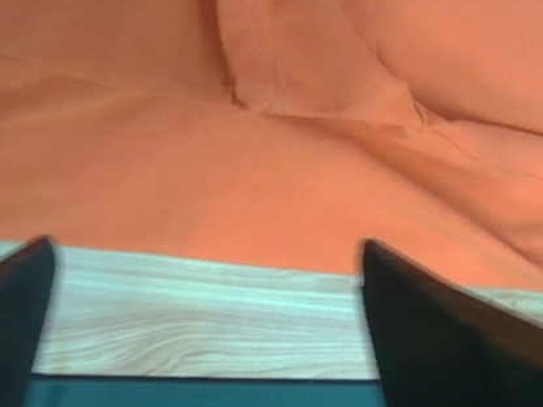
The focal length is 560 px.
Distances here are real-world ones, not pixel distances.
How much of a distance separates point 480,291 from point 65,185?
0.868 feet

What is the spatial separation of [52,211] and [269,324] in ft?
0.45

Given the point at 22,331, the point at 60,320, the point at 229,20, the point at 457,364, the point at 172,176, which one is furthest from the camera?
the point at 60,320

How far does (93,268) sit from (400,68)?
14.8 cm

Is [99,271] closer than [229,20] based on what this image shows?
No

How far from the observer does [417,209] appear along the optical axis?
11.22 inches

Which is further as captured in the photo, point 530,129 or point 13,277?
point 530,129

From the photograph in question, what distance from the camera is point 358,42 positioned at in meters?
0.21

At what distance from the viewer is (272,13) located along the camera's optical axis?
19.1cm

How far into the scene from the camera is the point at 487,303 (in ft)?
0.34

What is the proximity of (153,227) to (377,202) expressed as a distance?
108 millimetres

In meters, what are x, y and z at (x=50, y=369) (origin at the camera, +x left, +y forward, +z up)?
(0.101, 0.250, -0.076)

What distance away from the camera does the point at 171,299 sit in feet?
0.83

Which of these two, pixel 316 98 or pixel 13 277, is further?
pixel 316 98

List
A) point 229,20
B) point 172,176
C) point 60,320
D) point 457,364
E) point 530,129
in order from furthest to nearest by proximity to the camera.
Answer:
1. point 530,129
2. point 60,320
3. point 172,176
4. point 229,20
5. point 457,364

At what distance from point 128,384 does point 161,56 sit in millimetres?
170

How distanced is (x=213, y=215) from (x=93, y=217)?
50mm

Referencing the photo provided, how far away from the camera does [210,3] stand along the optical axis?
0.18 metres

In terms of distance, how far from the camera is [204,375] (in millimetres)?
299

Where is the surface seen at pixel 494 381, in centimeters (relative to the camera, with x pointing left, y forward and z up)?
(-3.1, 8.3, -2.5)

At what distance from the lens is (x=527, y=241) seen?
1.122ft

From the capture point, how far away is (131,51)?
17.8cm

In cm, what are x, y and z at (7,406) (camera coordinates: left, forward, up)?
(5.3, 11.0, -4.1)
